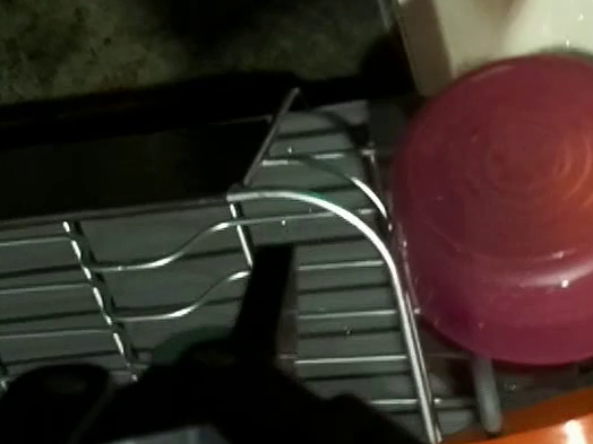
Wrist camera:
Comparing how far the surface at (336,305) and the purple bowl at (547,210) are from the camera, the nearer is the purple bowl at (547,210).
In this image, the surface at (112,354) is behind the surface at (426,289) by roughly 190mm.
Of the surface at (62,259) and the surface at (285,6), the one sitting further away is the surface at (62,259).
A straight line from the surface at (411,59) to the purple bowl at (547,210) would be 164mm long.
